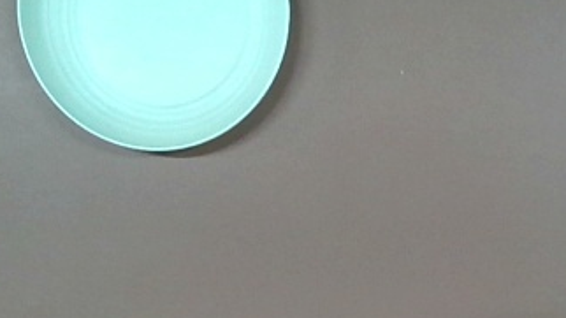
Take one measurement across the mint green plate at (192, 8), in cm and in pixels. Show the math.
True size: about 22.7 cm
Endpoints: (18, 8), (289, 8)
Apparent size = 289 - 18 = 271 px
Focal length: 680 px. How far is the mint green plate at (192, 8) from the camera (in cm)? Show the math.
Depth = focal length * true size / apparent size = 680 * 22.7 / 271 = 57.0 cm
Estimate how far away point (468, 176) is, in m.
0.599
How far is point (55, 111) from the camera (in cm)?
59.9
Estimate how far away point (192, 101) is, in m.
0.588
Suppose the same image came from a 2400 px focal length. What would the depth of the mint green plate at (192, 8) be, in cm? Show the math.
Depth = focal length * true size / apparent size = 2400 * 22.7 / 271 = 201.0 cm
